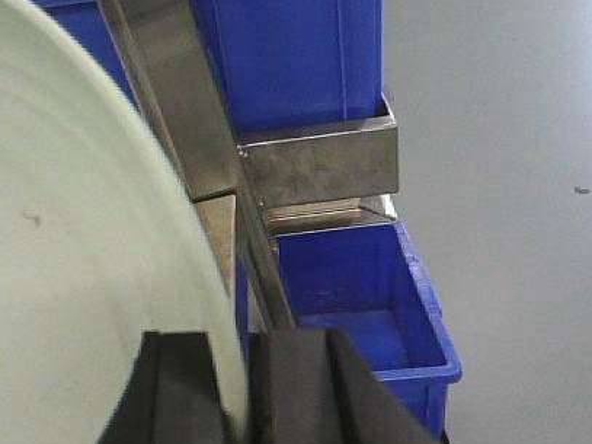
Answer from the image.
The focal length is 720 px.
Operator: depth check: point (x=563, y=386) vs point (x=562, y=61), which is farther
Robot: Point (x=562, y=61)
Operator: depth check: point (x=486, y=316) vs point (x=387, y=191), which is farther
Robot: Point (x=486, y=316)
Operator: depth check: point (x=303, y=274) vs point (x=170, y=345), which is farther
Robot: Point (x=303, y=274)
